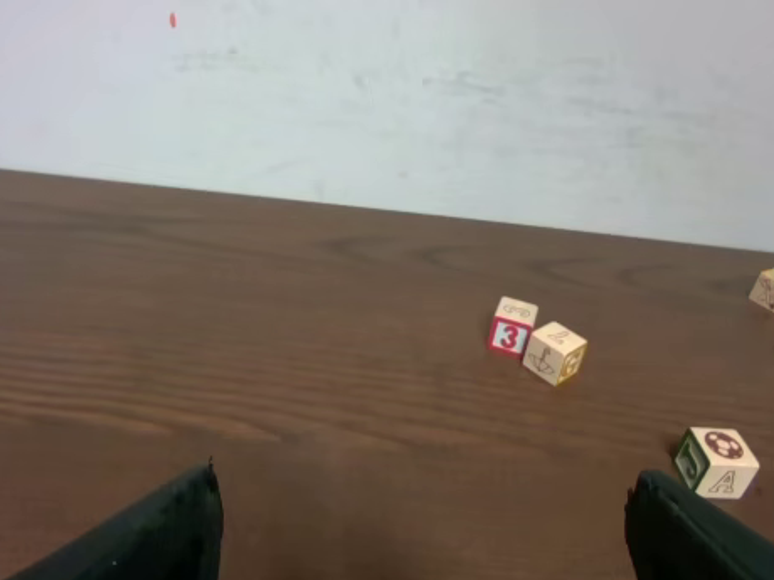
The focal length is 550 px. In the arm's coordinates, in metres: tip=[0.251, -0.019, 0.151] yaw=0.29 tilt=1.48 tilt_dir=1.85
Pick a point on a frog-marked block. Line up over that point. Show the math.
Frog-marked block: at (715, 461)
Spot straight below the gripper: below the image
Offset right in the image: about 0.185 m
Offset up in the image: about 0.150 m
Image right, in the arm's axes = (cos(yaw), sin(yaw)) = (cos(0.29), sin(0.29)) = (0.958, 0.286)
Image up, in the arm's axes = (-sin(yaw), cos(yaw)) = (-0.286, 0.958)
Move = offset right * image right + offset up * image up = 0.185 * (0.958, 0.286) + 0.150 * (-0.286, 0.958) = (0.134, 0.197) m
Target = tip + move = (0.251, -0.019) + (0.134, 0.197) = (0.385, 0.178) m
Distance to move = sqrt(0.134^2 + 0.197^2) = 0.238 m
Already lined up (within 0.02 m)? 0.238 >= 0.02, so no
